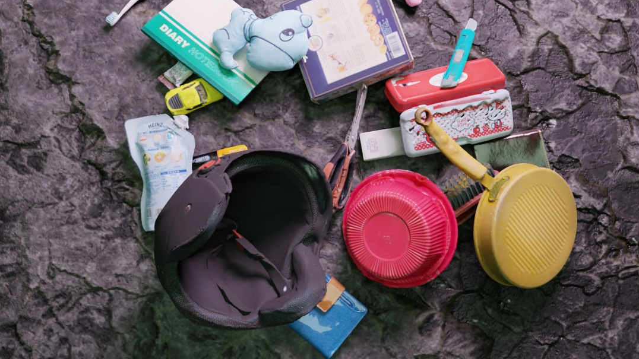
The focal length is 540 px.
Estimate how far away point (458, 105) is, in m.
0.871
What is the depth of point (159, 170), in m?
0.876
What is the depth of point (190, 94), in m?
0.898
